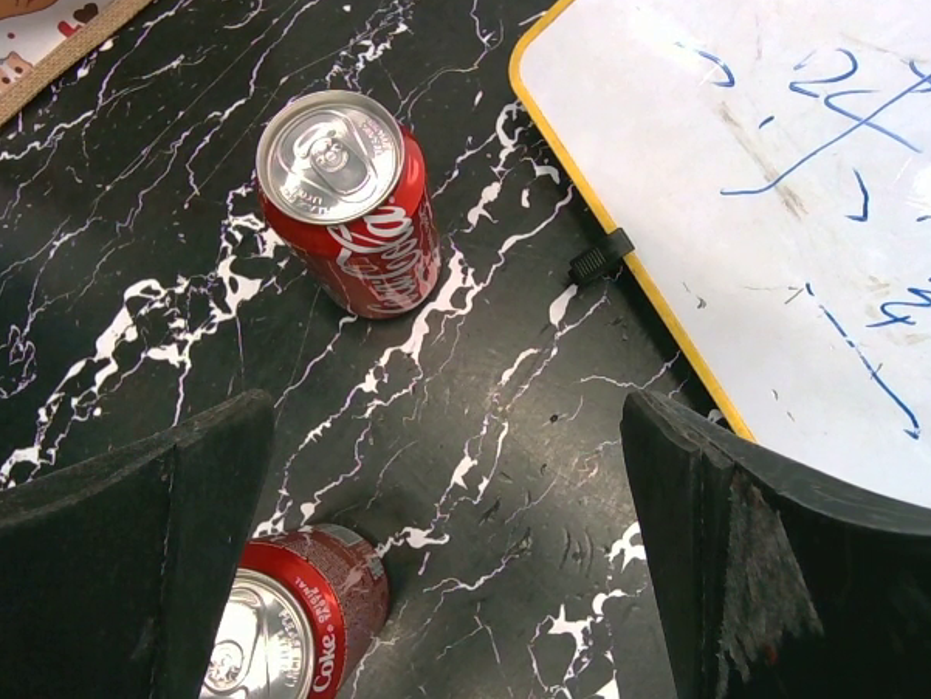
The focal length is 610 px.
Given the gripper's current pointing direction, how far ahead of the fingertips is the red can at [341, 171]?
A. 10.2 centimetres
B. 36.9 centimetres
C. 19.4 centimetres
A
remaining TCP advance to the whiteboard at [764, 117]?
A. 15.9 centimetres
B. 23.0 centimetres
A
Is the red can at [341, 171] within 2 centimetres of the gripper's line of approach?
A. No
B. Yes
A
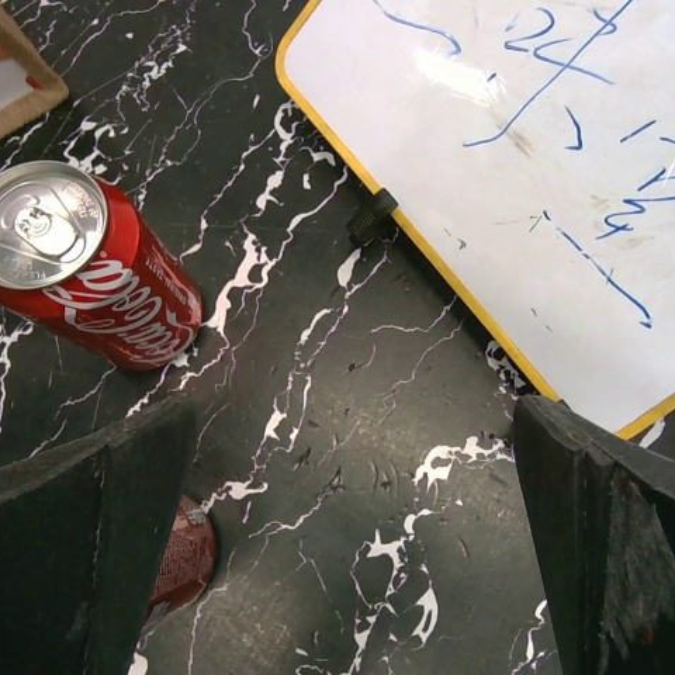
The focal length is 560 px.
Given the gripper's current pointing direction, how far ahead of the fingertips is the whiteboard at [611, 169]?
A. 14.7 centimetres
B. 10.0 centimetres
A
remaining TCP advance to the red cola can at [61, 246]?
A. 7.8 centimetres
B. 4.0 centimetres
A
